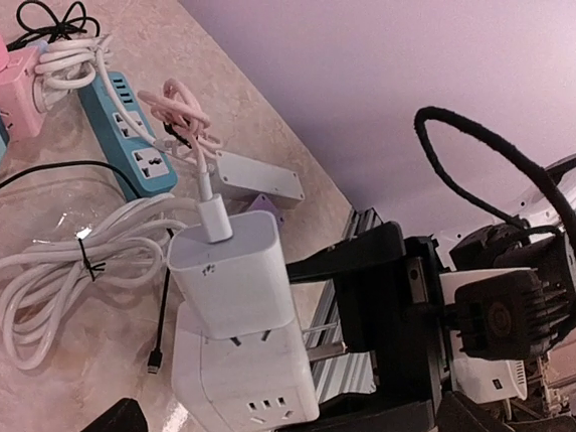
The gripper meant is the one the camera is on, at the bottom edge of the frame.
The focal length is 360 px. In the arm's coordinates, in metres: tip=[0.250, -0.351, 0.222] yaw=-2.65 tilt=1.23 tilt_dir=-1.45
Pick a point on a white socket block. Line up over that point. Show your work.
White socket block: pixel (231, 281)
Spot straight below the gripper: (91, 427)
Offset right in the picture ≈ -0.012 m, after correcting for the viewing angle (in raw pixels, the point is right of the landing spot)
Offset up in the picture ≈ 0.048 m
Picture right, in the arm's axes = (cos(yaw), sin(yaw)) = (cos(-2.65), sin(-2.65)) = (-0.882, -0.472)
Picture up, in the arm's axes = (-sin(yaw), cos(yaw)) = (0.472, -0.882)
Move = offset right × picture right + offset up × picture up = -0.012 × (-0.882, -0.472) + 0.048 × (0.472, -0.882) = (0.033, -0.037) m
Goal = tip + move = (0.250, -0.351) + (0.033, -0.037) = (0.283, -0.388) m
Length of the move = √(0.033² + (-0.037)²) = 0.050 m
Already lined up (within 0.02 m)? 0.050 ≥ 0.02, so no
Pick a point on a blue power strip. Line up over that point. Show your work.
Blue power strip: pixel (147, 166)
Spot straight below the gripper: (91, 427)
Offset right in the picture ≈ -0.013 m, after correcting for the viewing angle (in raw pixels, the point is right of the landing spot)
Offset up in the picture ≈ 0.237 m
Picture right, in the arm's axes = (cos(yaw), sin(yaw)) = (cos(-2.65), sin(-2.65)) = (-0.882, -0.472)
Picture up, in the arm's axes = (-sin(yaw), cos(yaw)) = (0.472, -0.882)
Move = offset right × picture right + offset up × picture up = -0.013 × (-0.882, -0.472) + 0.237 × (0.472, -0.882) = (0.123, -0.203) m
Goal = tip + move = (0.250, -0.351) + (0.123, -0.203) = (0.373, -0.554) m
Length of the move = √(0.123² + (-0.203)²) = 0.237 m
Already lined up (within 0.02 m)? 0.237 ≥ 0.02, so no
